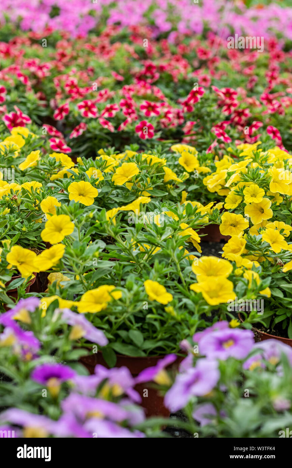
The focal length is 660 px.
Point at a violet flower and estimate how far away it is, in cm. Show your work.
Position in the image: (193, 383)
Opposite edges: (166, 405), (217, 363)
Size in pixels = sqrt((217 - 166)^2 + (405 - 363)^2) = 66 px
Physical size: about 4.3 cm
Distance from the camera = focal length * physical size / size in pixels = 660 * 4.3 / 66 = 43.0 cm
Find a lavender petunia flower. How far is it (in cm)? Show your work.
Position in the image: (109, 429)
Opposite edges: (84, 424), (145, 436)
Size in pixels = sqrt((145 - 84)^2 + (436 - 424)^2) = 62 px
Physical size: about 3.7 cm
Distance from the camera = focal length * physical size / size in pixels = 660 * 3.7 / 62 = 39.4 cm
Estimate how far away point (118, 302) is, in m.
0.533
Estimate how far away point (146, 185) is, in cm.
74.6
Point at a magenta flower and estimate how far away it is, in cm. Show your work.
Position in the image: (227, 344)
Opposite edges: (199, 346), (253, 340)
Size in pixels = sqrt((253 - 199)^2 + (346 - 340)^2) = 54 px
Physical size: about 3.8 cm
Distance from the camera = focal length * physical size / size in pixels = 660 * 3.8 / 54 = 46.4 cm
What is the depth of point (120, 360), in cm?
56.1
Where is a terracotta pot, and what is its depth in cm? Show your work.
Position in the image: (134, 369)
Opposite edges: (96, 353), (169, 411)
Size in pixels = sqrt((169 - 96)^2 + (411 - 353)^2) = 93 px
Physical size: about 7.9 cm
Distance from the camera = focal length * physical size / size in pixels = 660 * 7.9 / 93 = 56.1 cm
